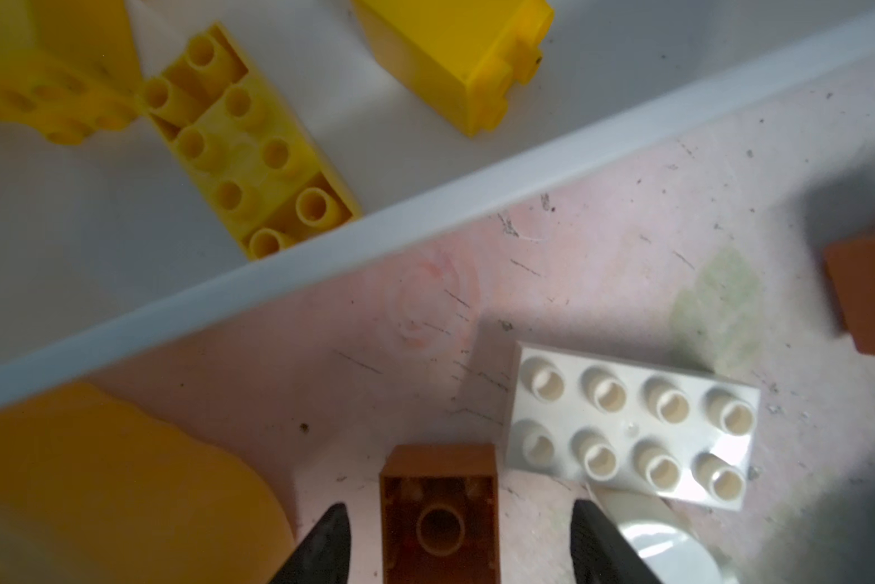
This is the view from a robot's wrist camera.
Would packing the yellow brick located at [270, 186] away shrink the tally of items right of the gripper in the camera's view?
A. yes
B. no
B
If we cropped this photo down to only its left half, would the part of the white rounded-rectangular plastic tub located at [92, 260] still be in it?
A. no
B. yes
B
